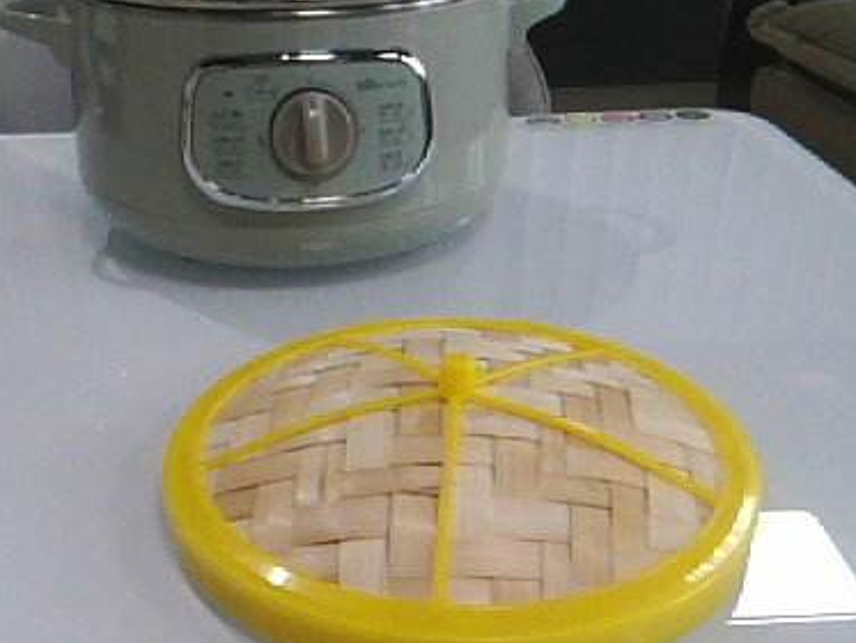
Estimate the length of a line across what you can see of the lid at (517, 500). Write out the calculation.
True size ~ 20.5 cm
Edges: (167, 474), (753, 519)
Size in the image = sqrt((753 - 167)**2 + (519 - 474)**2) = 588 px
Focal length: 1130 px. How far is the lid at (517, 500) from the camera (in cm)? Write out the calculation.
Distance from the camera = focal length * true size / size in the image = 1130 * 20.5 / 588 = 39.4 cm
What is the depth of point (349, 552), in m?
0.361
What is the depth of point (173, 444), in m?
0.432
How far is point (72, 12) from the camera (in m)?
0.578
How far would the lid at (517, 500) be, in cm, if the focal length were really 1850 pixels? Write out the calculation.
Distance from the camera = focal length * true size / size in the image = 1850 * 20.5 / 588 = 64.5 cm
